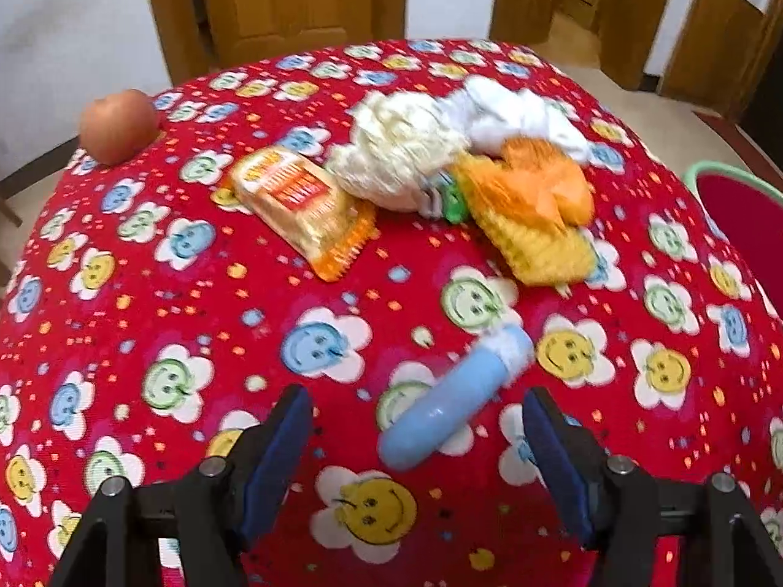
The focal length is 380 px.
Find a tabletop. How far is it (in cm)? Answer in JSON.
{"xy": [138, 316], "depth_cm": 15.8}
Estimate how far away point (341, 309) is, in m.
0.167
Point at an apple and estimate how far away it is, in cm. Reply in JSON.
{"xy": [119, 126], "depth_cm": 21.2}
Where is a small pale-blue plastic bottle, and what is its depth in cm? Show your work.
Pixel: (457, 399)
Opposite edges: (438, 379), (474, 415)
Apparent size = √((474 − 438)² + (415 − 379)²) = 51 px
Physical size ≈ 1.8 cm
Depth = focal length × physical size ÷ apparent size = 380 × 1.8 ÷ 51 = 13.4 cm
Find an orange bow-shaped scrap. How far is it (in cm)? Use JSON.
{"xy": [543, 181], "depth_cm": 17.4}
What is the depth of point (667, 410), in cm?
14.5
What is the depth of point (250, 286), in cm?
17.2
